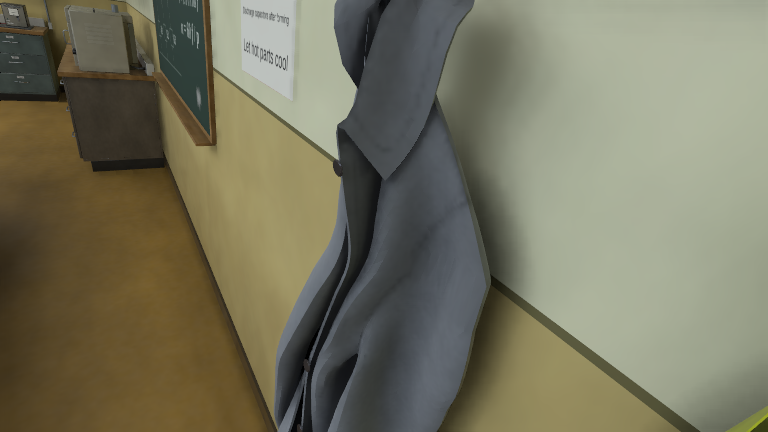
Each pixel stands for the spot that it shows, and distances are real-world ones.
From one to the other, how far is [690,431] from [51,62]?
22.808 feet

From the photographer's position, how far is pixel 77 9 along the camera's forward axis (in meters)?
2.969

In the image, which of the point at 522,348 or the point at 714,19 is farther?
the point at 522,348

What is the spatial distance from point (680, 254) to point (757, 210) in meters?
0.056

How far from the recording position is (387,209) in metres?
0.411

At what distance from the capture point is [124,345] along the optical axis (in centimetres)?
180.0

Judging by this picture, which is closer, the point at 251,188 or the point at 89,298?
the point at 251,188

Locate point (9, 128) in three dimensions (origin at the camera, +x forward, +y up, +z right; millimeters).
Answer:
(3943, 919, -3932)

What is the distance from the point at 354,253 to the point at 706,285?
31.5 centimetres

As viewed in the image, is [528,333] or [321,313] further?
[321,313]

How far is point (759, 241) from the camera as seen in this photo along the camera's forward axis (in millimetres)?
253

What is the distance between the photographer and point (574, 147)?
13.67 inches

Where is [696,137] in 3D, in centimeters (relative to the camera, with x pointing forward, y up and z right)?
(27.3, 5.7, 22.7)

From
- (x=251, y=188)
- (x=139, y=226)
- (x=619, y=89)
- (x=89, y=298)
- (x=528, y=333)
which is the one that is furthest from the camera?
(x=139, y=226)

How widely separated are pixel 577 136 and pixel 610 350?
19.9cm

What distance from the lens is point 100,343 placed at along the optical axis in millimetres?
1790

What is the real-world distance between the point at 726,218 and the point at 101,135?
4.095 meters

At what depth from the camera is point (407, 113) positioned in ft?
1.203

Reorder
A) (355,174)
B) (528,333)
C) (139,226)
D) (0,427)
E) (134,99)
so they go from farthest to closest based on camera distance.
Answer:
1. (134,99)
2. (139,226)
3. (0,427)
4. (528,333)
5. (355,174)

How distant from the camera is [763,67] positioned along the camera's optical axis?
0.240 metres

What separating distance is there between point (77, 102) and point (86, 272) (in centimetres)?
171.4

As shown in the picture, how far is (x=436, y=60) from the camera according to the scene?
331mm

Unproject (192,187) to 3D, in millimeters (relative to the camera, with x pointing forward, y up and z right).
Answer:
(2445, 186, -1247)
